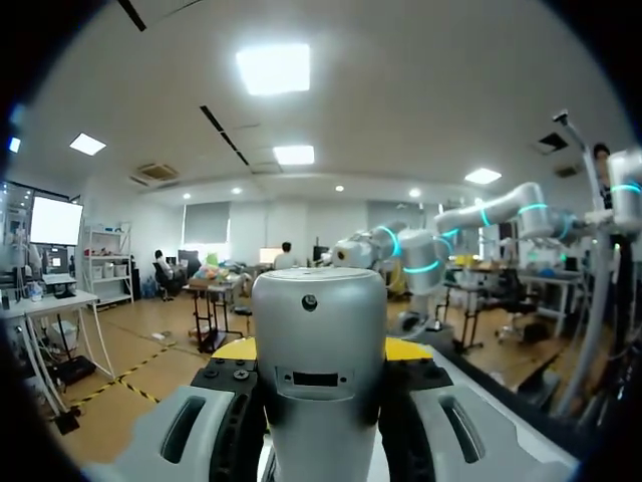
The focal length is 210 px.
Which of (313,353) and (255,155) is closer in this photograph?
(313,353)

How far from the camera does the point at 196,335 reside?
6.872 ft

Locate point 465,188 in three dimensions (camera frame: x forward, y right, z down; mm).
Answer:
(4131, 3341, -1429)

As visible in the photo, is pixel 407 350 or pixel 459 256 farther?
pixel 459 256

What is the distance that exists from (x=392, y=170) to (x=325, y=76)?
100.18 inches

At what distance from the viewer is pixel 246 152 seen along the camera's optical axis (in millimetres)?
2903

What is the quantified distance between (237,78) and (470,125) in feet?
8.74

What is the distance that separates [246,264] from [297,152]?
2938mm

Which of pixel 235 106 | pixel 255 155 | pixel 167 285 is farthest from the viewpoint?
pixel 167 285

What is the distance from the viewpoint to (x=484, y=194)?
13.750 feet

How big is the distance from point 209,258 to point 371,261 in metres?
2.16

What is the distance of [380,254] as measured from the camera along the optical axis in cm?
55.9

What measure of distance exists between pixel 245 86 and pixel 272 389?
7.420 ft

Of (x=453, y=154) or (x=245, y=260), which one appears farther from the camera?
(x=245, y=260)

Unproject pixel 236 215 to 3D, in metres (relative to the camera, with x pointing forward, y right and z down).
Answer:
(4.757, -2.150, -0.788)

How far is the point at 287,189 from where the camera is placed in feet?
14.73

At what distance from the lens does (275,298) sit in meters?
0.07

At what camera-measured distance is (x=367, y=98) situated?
1.78 meters

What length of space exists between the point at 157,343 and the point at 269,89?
2980 millimetres

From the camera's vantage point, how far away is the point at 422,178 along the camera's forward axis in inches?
155.16

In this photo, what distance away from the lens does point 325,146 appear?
2.88m

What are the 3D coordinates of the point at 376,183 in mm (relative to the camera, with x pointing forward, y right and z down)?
(4182, 1054, -1345)

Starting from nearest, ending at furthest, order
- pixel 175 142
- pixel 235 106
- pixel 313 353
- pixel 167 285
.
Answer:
pixel 313 353
pixel 235 106
pixel 175 142
pixel 167 285
